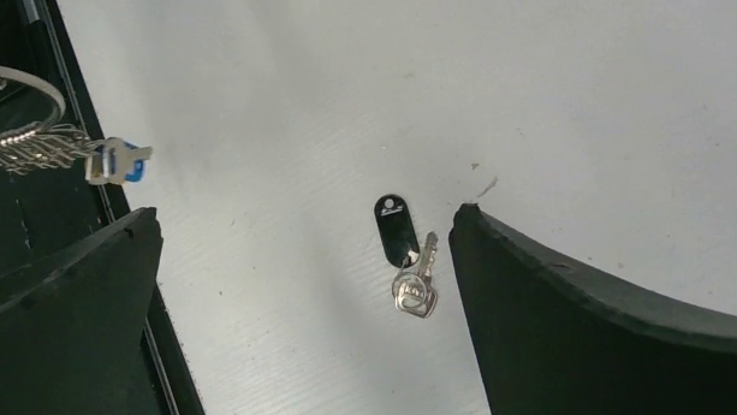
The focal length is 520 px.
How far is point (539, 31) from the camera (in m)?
0.35
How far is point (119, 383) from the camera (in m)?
0.12
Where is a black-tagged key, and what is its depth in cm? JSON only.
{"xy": [392, 214], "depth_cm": 34.0}
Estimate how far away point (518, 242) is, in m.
0.11
